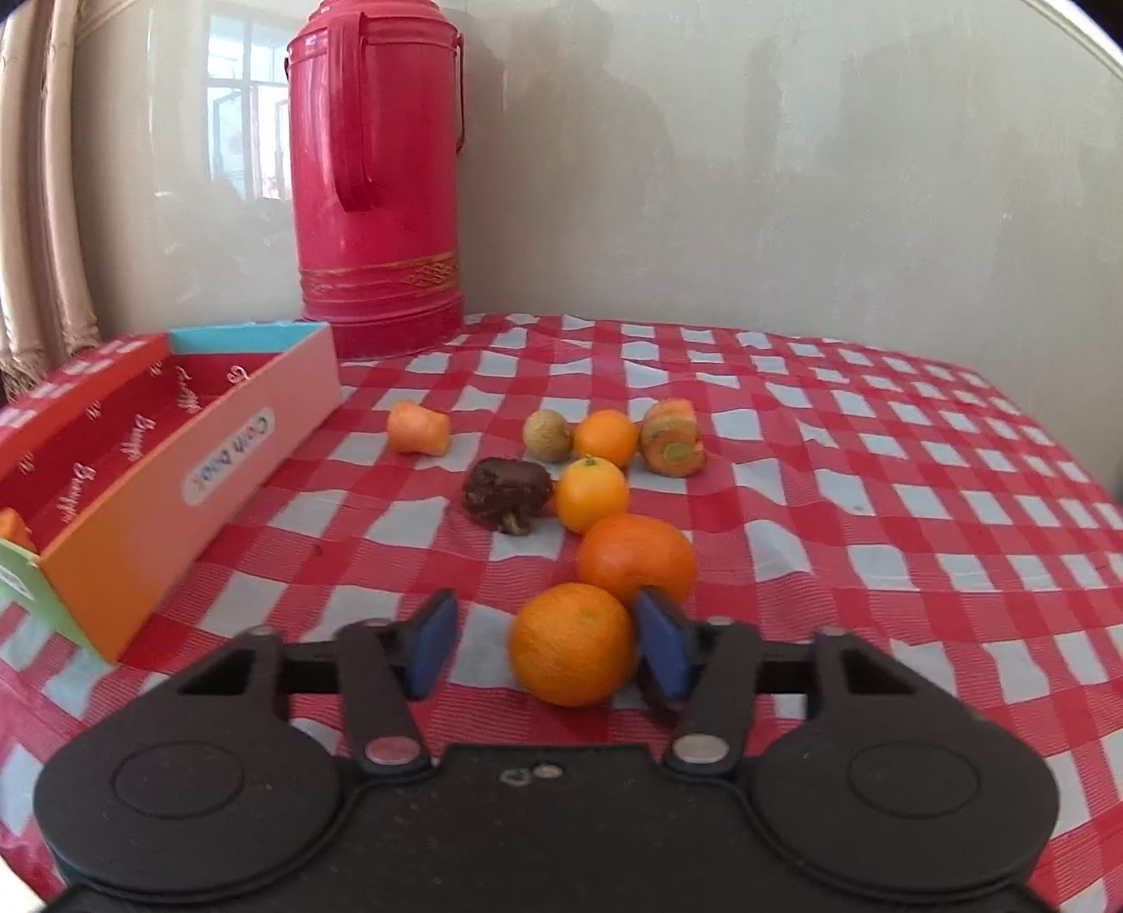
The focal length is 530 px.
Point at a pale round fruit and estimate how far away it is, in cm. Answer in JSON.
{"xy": [547, 435], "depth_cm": 25.8}
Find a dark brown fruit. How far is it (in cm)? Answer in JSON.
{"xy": [504, 491], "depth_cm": 20.9}
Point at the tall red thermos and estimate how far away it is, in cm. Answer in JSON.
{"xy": [377, 175], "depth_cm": 31.8}
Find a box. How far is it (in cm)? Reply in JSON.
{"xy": [210, 478], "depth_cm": 20.3}
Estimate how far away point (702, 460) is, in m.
0.252
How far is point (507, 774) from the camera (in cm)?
5.3
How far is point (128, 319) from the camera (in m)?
0.543
